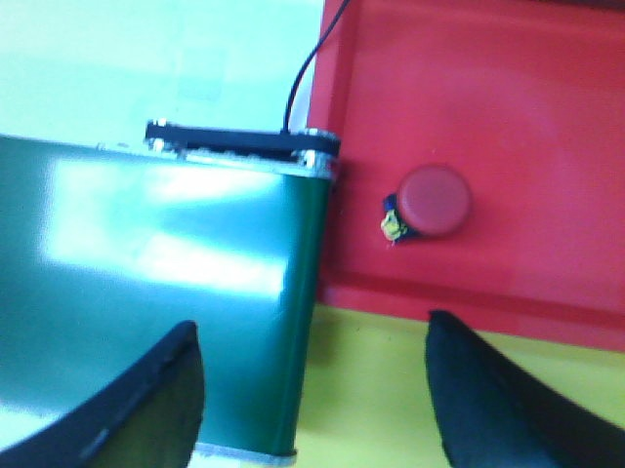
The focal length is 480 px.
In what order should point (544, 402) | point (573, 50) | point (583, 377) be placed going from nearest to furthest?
1. point (544, 402)
2. point (583, 377)
3. point (573, 50)

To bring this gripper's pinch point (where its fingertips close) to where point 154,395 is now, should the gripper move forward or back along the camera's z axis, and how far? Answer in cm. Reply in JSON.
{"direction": "back", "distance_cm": 3.3}

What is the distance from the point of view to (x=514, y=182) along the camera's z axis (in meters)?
0.324

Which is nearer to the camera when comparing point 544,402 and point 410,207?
point 544,402

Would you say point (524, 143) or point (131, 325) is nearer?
point (131, 325)

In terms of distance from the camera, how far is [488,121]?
330 mm

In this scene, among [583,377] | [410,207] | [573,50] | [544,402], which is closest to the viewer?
[544,402]

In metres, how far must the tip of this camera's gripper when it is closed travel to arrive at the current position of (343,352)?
0.205

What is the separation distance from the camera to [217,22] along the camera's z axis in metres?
0.346

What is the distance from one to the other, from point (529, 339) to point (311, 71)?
0.228 metres

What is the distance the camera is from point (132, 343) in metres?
0.249

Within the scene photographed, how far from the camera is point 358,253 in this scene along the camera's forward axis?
0.320 m

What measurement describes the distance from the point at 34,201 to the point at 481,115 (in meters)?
0.281

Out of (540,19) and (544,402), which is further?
(540,19)

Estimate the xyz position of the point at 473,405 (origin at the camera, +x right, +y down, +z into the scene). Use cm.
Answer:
(3.0, 3.3, 8.7)

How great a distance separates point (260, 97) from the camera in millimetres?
336

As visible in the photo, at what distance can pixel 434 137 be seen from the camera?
33.0 centimetres

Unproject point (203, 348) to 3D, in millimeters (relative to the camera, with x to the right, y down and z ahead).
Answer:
(-54, 65, 248)

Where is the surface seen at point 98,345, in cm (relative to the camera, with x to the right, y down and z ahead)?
(-10.8, 6.3, 24.9)

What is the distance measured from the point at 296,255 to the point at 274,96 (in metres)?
0.137

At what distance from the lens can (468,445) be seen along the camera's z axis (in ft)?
0.297

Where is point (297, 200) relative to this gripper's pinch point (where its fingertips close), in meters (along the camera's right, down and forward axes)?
(-0.009, -0.044, 0.138)

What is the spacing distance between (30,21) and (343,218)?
10.48 inches

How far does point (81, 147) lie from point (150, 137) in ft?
0.136

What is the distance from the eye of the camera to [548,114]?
330 millimetres

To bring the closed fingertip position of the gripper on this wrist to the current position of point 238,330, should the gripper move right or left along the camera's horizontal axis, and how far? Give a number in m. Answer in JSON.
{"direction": "left", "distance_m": 0.039}

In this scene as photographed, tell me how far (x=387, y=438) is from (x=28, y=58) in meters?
0.358
